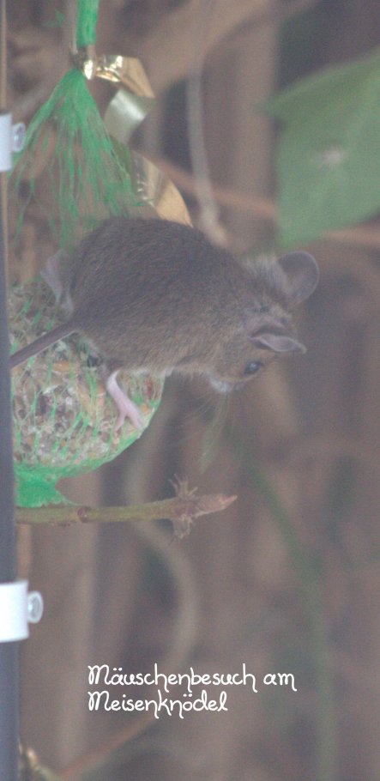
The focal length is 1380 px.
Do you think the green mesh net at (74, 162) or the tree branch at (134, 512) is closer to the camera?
the tree branch
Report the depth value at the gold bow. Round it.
around 0.49m
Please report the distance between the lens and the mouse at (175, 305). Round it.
around 0.47m
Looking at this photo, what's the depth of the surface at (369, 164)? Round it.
around 0.43m
